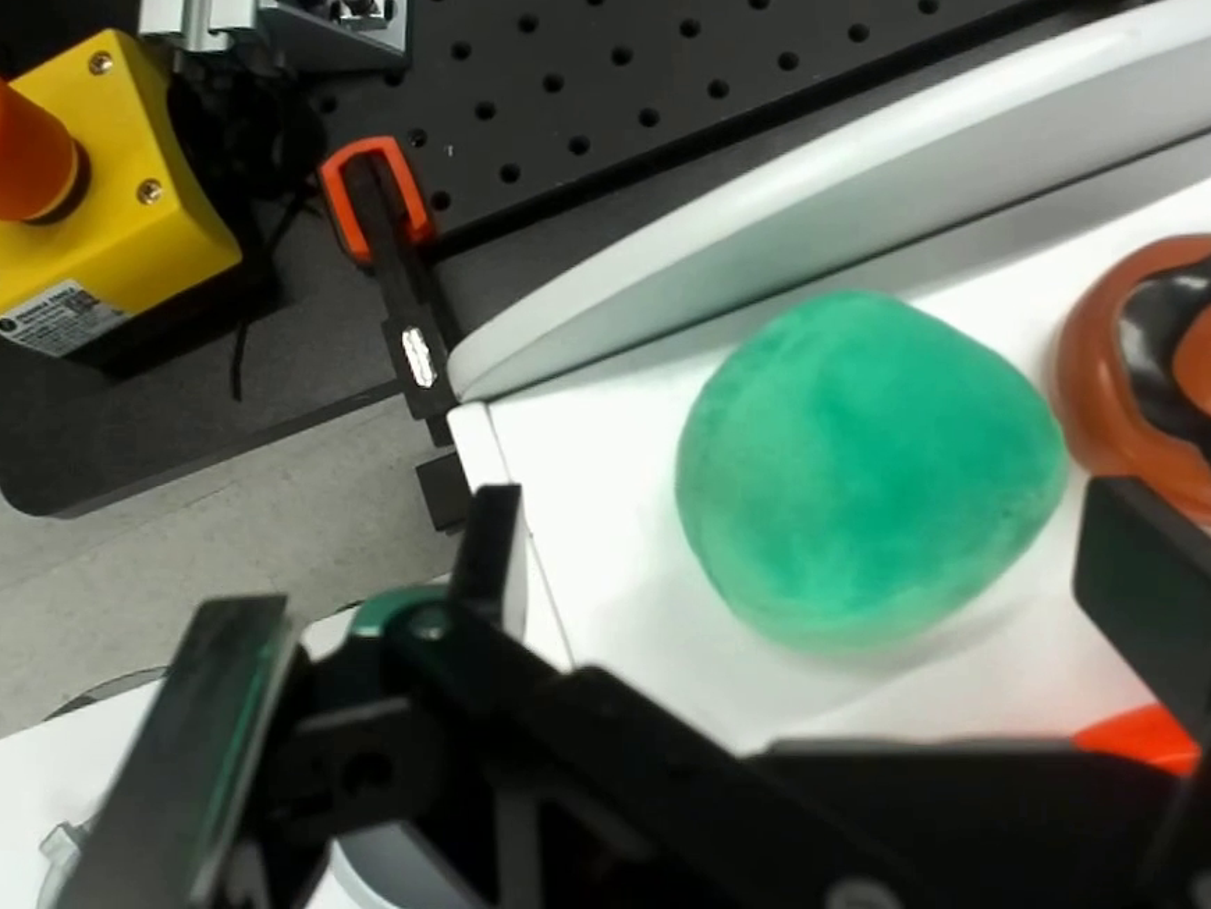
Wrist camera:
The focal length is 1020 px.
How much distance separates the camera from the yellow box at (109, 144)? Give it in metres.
0.310 metres
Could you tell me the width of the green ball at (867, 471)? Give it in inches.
2.5 inches
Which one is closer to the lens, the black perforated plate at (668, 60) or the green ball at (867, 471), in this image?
the green ball
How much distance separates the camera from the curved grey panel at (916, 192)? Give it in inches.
8.0 inches
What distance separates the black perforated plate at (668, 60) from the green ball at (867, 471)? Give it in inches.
9.1 inches
